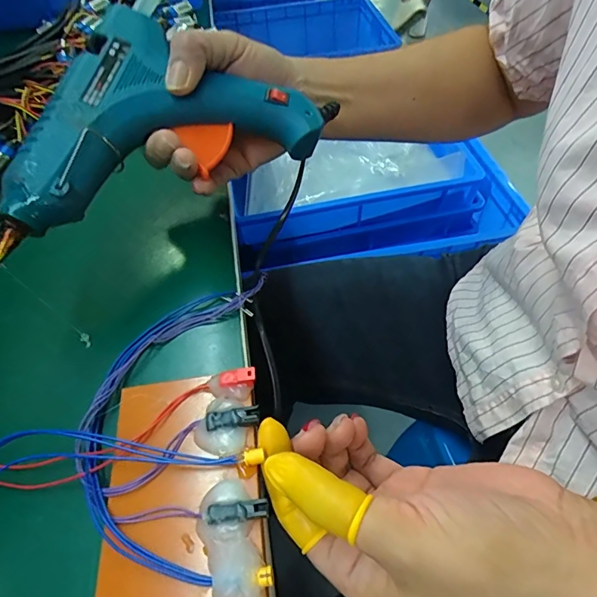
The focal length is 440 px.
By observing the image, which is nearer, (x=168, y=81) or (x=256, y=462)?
(x=256, y=462)

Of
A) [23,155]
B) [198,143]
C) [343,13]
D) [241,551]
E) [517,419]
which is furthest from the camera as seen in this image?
[343,13]

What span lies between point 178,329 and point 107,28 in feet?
0.633

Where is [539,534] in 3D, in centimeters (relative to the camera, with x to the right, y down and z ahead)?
(9.0, 8.8, 16.2)

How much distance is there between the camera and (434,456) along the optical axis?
52.4cm

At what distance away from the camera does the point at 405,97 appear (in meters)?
0.367

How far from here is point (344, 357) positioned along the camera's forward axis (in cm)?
48.0

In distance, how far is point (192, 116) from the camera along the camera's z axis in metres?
0.275

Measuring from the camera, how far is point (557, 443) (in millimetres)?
320

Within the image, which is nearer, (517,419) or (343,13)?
(517,419)

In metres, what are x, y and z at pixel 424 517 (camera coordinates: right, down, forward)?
(0.049, 0.085, 0.170)

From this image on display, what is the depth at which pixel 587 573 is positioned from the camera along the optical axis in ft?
0.515

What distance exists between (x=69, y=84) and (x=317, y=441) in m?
0.248

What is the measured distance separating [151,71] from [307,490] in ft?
0.856

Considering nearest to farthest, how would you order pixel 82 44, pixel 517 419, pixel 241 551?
1. pixel 241 551
2. pixel 517 419
3. pixel 82 44

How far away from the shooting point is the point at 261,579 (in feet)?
0.576

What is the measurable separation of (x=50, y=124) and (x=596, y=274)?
30.4 cm

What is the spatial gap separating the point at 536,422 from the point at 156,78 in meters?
0.357

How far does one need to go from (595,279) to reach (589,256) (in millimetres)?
14

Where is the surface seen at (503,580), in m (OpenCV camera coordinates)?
(0.073, 0.100, 0.155)

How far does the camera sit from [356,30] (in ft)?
4.420

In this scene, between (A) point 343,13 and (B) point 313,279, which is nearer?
(B) point 313,279

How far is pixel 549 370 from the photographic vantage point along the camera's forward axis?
32.1cm
